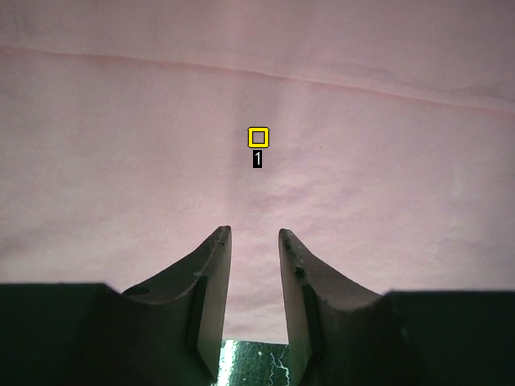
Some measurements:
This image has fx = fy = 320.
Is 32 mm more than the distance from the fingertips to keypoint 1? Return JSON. {"value": false}
